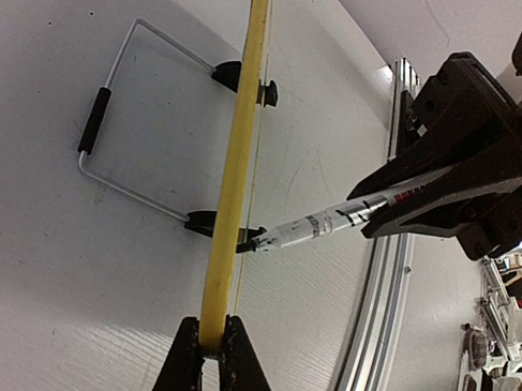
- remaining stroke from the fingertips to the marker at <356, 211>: 0.042 metres
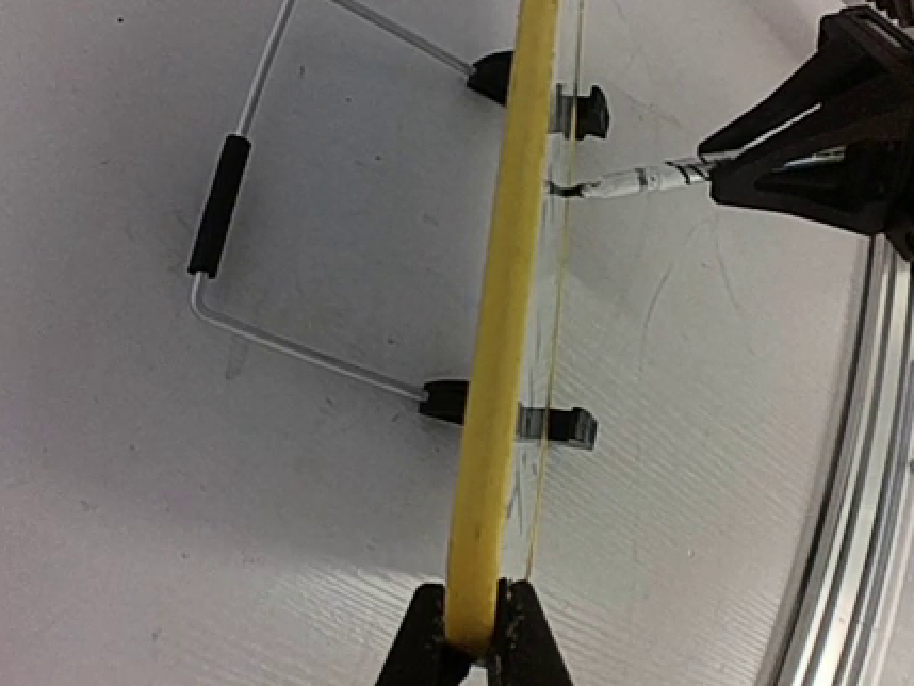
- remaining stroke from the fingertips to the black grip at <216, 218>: 0.175 metres
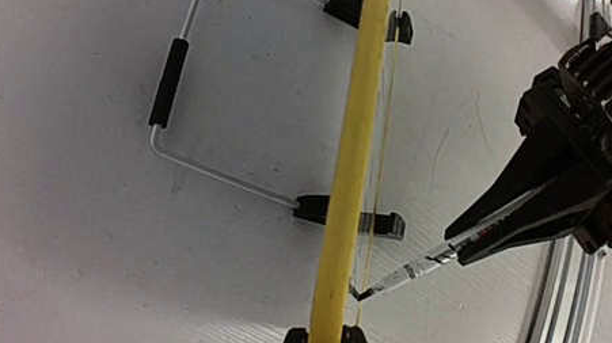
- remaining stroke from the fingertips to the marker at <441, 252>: 0.106 metres
